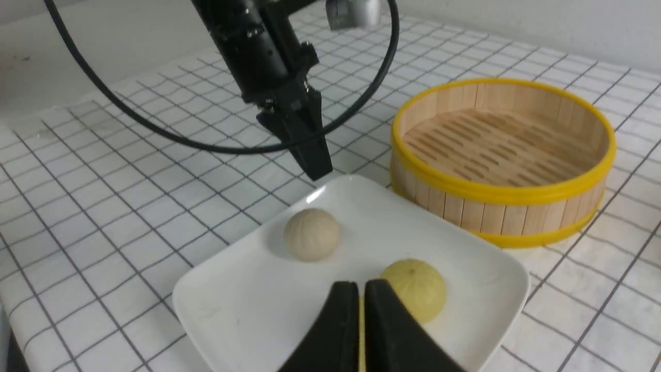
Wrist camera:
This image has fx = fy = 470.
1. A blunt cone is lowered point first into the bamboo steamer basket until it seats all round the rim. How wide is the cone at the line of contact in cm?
20.8
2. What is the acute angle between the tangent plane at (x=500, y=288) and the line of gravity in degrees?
57
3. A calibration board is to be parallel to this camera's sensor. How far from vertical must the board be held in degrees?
37
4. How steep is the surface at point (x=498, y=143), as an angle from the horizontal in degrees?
1
